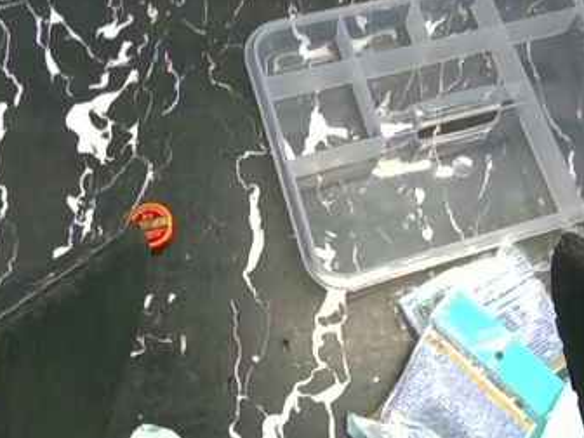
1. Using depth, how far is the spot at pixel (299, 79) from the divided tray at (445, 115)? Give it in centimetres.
8.6cm
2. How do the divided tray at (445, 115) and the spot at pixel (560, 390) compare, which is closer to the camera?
The spot at pixel (560, 390)
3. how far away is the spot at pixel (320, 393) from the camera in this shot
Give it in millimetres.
345mm
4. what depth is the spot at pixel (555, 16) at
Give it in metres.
0.383m
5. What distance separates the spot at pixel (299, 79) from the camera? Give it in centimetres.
37.9cm
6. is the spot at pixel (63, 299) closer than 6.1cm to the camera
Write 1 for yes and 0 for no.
0
